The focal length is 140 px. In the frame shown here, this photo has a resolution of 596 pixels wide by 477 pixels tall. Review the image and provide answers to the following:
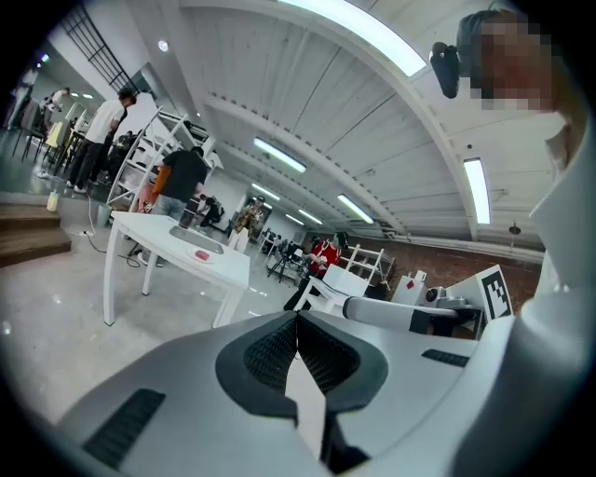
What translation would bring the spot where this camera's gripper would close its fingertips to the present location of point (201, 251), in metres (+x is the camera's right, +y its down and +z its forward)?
(-0.503, 0.005, 0.549)

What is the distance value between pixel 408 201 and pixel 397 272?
1807mm

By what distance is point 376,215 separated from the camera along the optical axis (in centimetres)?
373.3

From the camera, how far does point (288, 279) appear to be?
4.26m

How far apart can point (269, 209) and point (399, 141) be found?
490.9 centimetres

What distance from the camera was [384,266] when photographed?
361.7 cm

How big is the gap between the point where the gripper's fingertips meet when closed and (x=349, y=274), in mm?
1563

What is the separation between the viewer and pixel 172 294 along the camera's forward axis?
1.13m

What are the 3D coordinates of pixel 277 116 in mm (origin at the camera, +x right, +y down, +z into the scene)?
(-345, -2231, 2064)

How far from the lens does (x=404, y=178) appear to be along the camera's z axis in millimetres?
2014

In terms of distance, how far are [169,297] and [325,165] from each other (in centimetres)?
320.5

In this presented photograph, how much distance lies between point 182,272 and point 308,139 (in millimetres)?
3057

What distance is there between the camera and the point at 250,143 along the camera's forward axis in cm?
330.9

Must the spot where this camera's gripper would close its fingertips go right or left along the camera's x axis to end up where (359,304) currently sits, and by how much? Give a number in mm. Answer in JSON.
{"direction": "right", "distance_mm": 49}

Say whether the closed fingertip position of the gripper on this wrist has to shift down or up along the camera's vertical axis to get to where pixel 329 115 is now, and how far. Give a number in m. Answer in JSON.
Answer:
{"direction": "up", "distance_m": 1.885}

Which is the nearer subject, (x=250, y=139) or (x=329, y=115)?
(x=329, y=115)

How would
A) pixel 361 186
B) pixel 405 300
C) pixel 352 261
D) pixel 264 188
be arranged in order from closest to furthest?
pixel 405 300 < pixel 361 186 < pixel 352 261 < pixel 264 188

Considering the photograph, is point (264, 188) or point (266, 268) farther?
point (264, 188)

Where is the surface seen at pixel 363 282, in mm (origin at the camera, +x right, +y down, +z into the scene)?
(846, 537, 1633)

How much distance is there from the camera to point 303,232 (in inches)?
238.92

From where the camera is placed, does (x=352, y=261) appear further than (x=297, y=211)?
No

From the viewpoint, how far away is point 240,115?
2061 millimetres

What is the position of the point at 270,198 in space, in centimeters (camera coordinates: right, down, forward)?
(-103.6, -166.6, 553.0)

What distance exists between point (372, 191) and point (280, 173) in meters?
2.83

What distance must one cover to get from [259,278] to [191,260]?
2880 mm

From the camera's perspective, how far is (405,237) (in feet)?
10.41

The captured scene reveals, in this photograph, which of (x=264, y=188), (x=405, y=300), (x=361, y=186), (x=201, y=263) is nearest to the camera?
(x=201, y=263)
